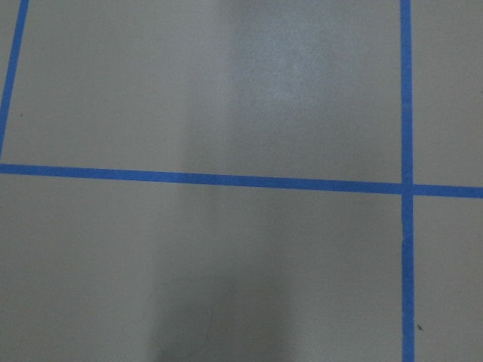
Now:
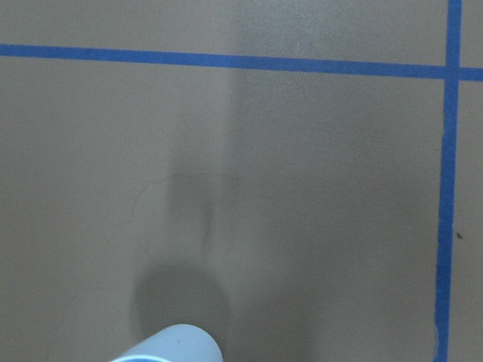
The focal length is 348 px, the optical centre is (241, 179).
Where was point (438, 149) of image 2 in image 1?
[398, 254]
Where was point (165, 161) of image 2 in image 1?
[172, 266]
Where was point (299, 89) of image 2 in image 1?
[283, 203]
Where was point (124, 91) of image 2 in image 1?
[136, 206]
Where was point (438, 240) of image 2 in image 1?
[403, 331]
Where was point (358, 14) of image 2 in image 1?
[328, 140]
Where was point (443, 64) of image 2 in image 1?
[400, 181]
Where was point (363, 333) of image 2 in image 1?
out of view
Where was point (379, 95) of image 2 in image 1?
[348, 208]
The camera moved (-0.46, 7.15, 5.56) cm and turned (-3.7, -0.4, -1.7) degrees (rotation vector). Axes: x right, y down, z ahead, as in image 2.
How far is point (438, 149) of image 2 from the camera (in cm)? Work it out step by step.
Match in image 1: (398, 254)
Lens distortion: small
Without the rotation = (398, 254) rotated by (3.7, 0.4, 1.7) degrees = (397, 236)
Shift in y = 236 − 149 = 87 px
Pixels from centre = 236 − 179 = 57 px
Depth = (focal length × move down − pixels from centre × move ahead) ÷ shift = (348 × 7.15 − 57 × 5.56) ÷ 87 = (2488.2 − 316.92) ÷ 87 = 2171.28 ÷ 87 = 25.0 cm
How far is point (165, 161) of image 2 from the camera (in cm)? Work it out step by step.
Match in image 1: (172, 266)
Lens distortion: small
Without the rotation = (172, 266) rotated by (3.7, 0.4, 1.7) degrees = (173, 240)
Shift in y = 240 − 161 = 79 px
Pixels from centre = 240 − 179 = 61 px
Depth = (focal length × move down − pixels from centre × move ahead) ÷ shift = (348 × 7.15 − 61 × 5.56) ÷ 79 = (2488.2 − 339.16) ÷ 79 = 2149.04 ÷ 79 = 27.2 cm
